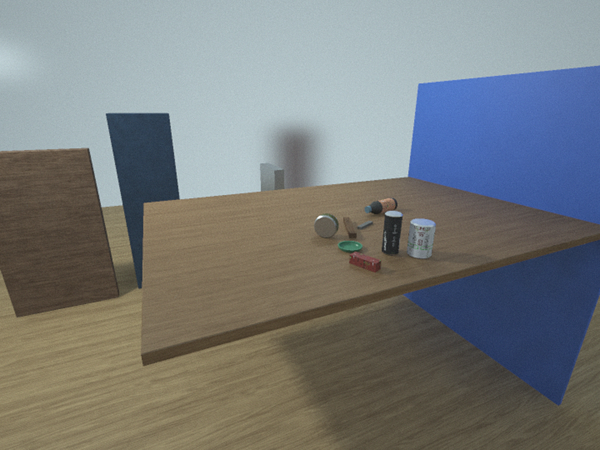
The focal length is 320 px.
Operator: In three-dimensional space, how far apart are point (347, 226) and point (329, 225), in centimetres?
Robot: 12.1 centimetres
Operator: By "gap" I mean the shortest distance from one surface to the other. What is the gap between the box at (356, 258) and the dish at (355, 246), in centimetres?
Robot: 4.5 centimetres
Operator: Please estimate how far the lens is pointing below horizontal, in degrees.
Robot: 19°
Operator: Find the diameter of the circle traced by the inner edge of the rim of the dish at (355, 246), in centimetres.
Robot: 7.2 centimetres
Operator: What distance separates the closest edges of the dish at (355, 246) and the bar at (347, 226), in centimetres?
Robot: 5.6 centimetres
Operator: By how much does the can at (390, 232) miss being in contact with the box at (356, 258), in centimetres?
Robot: 9.7 centimetres
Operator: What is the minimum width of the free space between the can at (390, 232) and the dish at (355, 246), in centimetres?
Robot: 6.1 centimetres
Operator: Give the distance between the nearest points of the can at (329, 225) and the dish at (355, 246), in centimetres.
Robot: 5.2 centimetres
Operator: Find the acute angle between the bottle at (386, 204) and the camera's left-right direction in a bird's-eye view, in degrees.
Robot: 35°
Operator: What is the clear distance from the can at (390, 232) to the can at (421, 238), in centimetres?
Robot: 2.5 centimetres
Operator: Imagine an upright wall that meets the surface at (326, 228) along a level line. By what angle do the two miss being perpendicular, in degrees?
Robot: 90°
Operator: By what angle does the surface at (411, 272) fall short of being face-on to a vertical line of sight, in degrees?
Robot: 0°
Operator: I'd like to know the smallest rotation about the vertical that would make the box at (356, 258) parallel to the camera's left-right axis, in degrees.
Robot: 43°
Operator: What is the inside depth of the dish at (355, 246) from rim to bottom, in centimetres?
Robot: 1.1 centimetres
